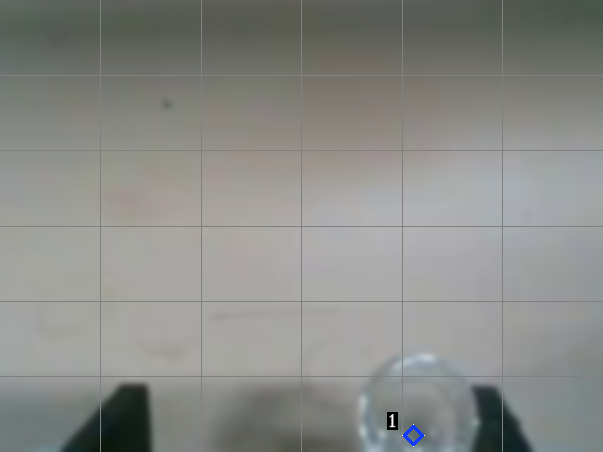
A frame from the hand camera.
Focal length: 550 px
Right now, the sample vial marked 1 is 3.6 cm from the gripper tips.
